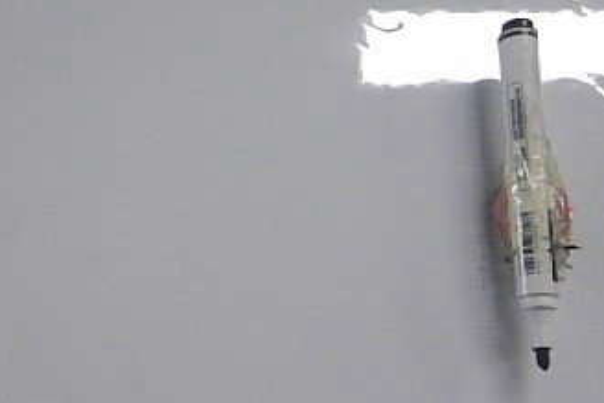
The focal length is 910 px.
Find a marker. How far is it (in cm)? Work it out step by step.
Pixel: (533, 212)
Edges: (497, 200), (564, 187)
Size in pixels = sqrt((564 - 497)^2 + (200 - 187)^2) = 68 px
Physical size: about 2.5 cm
Depth = focal length * physical size / size in pixels = 910 * 2.5 / 68 = 33.5 cm
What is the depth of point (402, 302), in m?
0.346
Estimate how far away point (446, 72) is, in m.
0.380
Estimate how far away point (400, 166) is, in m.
0.365
